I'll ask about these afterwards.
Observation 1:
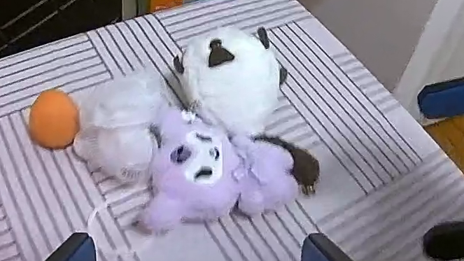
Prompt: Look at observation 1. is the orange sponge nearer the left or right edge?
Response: left

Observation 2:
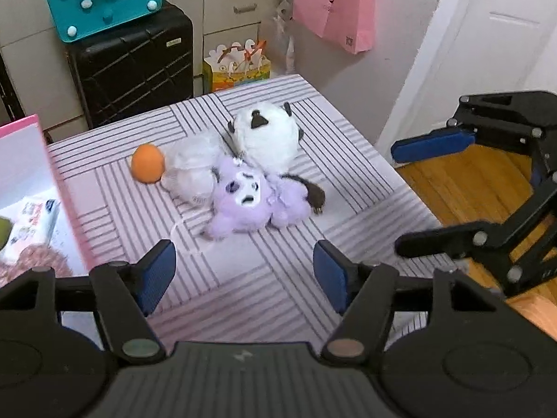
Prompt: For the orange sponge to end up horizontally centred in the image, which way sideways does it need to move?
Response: right

